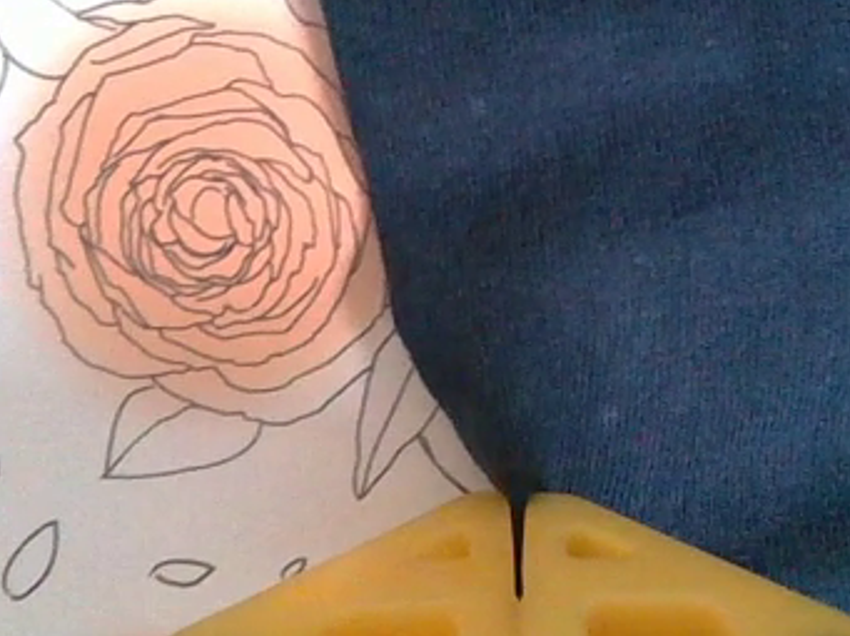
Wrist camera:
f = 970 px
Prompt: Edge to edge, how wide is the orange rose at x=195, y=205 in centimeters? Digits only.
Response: 3.3

